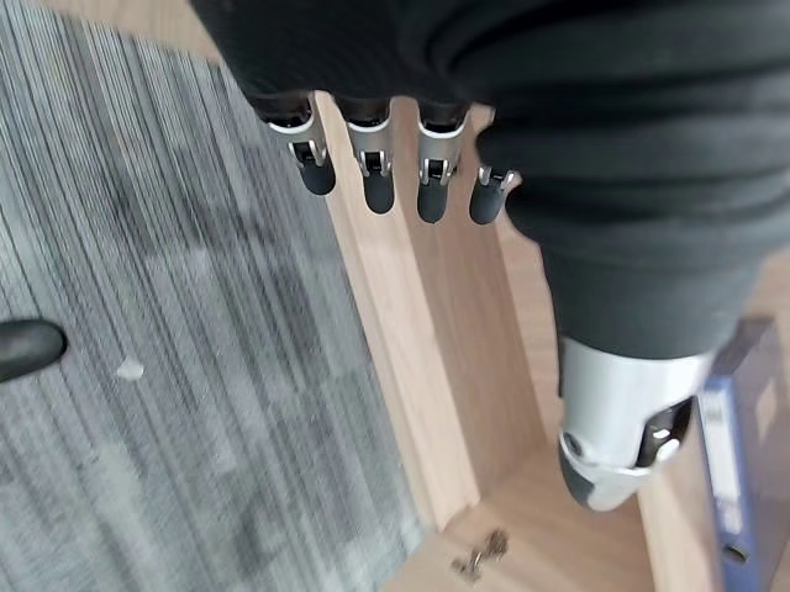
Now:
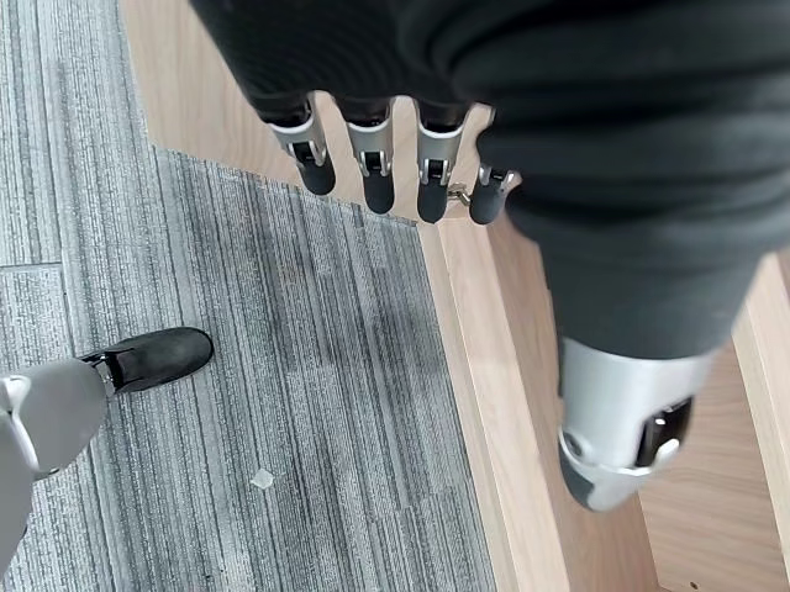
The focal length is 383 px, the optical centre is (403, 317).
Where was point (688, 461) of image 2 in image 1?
hidden
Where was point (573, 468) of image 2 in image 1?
on the gripper
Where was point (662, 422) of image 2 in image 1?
on the gripper
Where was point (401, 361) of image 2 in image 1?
[288, 249]
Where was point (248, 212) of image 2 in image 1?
[67, 63]
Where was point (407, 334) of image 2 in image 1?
[293, 221]
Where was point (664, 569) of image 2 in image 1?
[551, 427]
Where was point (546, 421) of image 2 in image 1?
[441, 302]
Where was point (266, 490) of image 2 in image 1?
[136, 380]
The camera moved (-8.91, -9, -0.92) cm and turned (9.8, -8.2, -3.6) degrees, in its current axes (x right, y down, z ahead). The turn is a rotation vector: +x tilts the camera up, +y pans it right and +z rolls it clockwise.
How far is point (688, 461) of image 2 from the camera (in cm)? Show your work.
Same point in image 1: hidden, so can't triangulate
Depth ≈ 68.5 cm
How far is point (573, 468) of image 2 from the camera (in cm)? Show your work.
Same point in image 1: it moves with the camera, so can't triangulate
Depth ≈ 8.9 cm
